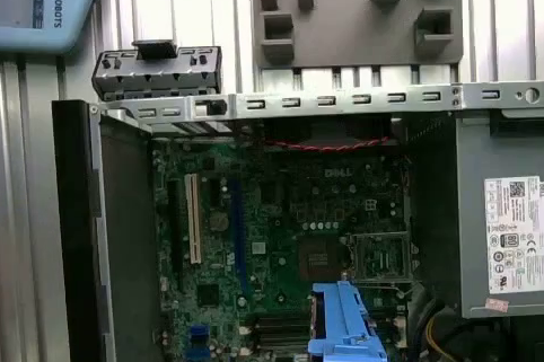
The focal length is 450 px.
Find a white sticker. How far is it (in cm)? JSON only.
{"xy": [517, 200], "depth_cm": 29.7}
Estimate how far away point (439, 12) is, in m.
0.407
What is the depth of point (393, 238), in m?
0.433
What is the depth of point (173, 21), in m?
0.447
